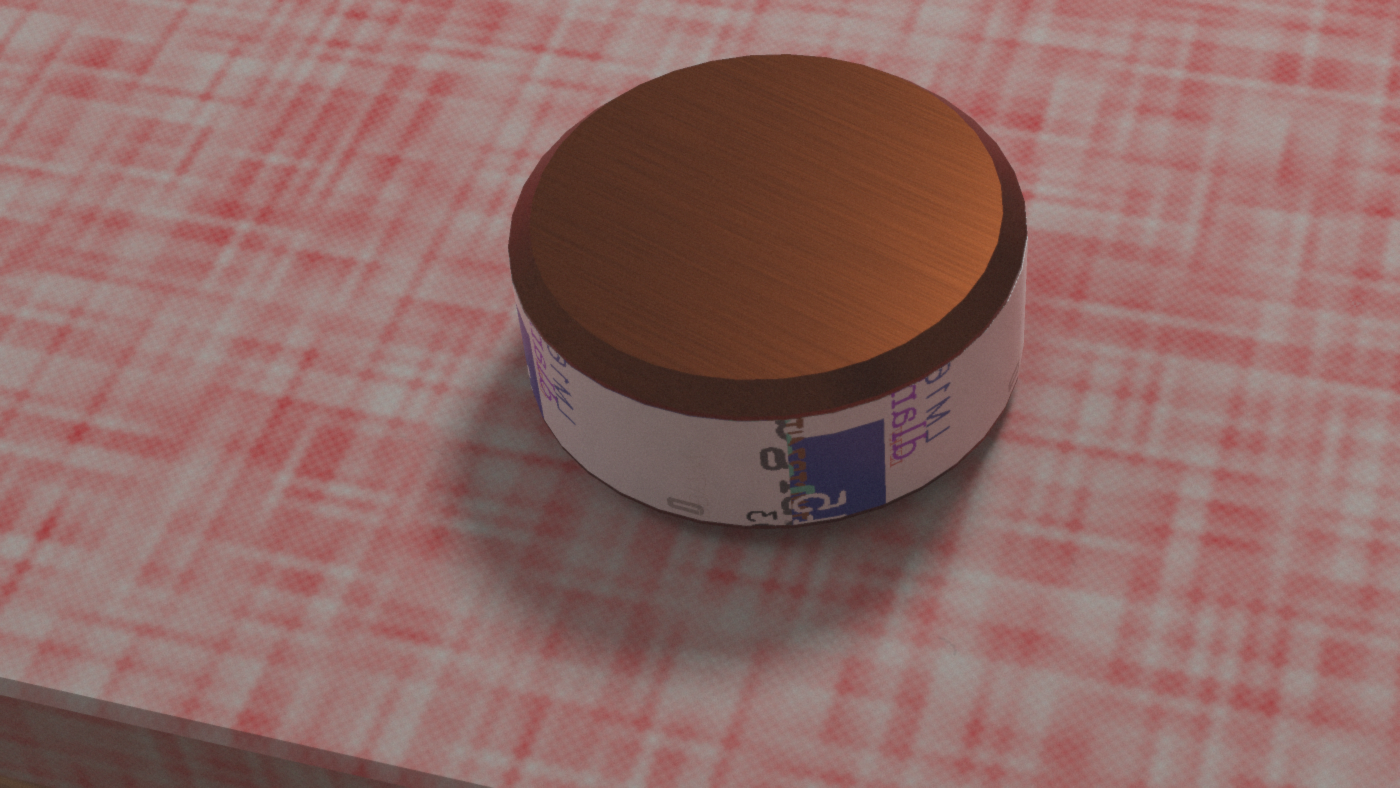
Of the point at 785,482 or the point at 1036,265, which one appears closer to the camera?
the point at 785,482

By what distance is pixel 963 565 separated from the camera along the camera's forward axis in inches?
15.05

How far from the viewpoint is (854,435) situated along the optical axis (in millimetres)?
371

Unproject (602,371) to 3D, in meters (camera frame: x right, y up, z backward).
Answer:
(-0.015, 0.003, -0.373)

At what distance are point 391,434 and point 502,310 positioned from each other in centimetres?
3.3

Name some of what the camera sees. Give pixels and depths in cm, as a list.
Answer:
- can (771, 290): 37.8 cm

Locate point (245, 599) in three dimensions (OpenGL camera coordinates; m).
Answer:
(-0.073, -0.033, -0.388)

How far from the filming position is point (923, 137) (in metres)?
0.399

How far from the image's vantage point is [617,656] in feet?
1.231

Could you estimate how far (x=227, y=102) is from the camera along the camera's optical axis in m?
0.473

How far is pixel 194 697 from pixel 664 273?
0.326ft

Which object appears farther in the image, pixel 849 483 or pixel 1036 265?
pixel 1036 265

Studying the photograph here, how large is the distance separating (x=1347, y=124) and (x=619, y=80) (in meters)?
0.138

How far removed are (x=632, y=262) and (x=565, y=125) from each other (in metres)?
0.084

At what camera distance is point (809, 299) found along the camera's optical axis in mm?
376

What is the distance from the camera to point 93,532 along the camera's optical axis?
0.400 metres

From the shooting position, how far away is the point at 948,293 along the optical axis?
374mm

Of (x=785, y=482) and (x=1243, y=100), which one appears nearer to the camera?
(x=785, y=482)
